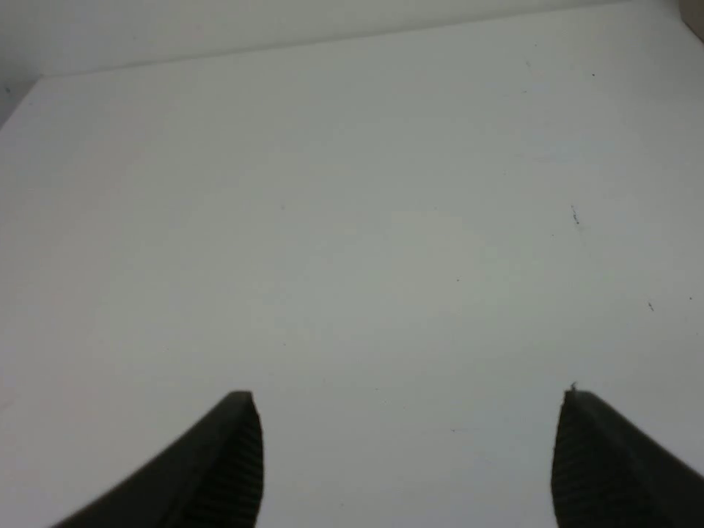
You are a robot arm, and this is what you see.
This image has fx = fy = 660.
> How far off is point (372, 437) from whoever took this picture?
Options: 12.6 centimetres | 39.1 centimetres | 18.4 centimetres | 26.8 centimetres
26.8 centimetres
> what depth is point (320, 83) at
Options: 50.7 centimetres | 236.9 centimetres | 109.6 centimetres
50.7 centimetres
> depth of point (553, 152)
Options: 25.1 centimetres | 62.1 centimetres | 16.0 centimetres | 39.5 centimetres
39.5 centimetres
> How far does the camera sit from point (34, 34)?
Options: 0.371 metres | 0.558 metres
0.558 metres
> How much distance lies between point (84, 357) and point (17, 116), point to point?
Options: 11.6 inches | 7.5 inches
11.6 inches
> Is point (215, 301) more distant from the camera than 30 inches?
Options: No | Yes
No
